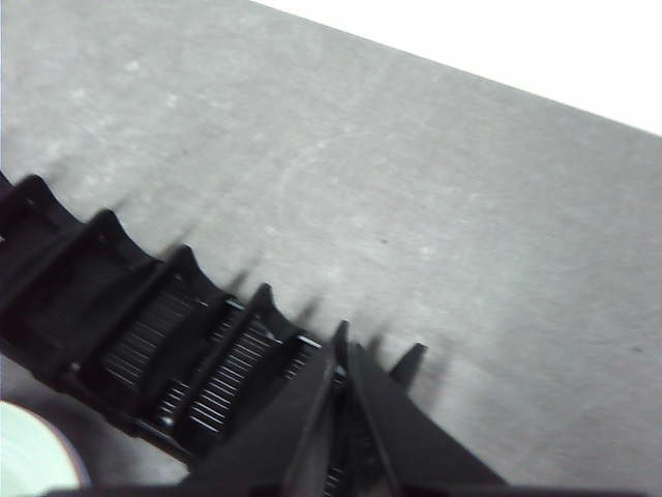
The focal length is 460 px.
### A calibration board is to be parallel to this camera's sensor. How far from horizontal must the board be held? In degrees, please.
35

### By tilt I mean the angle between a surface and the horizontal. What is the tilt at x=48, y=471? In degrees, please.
41

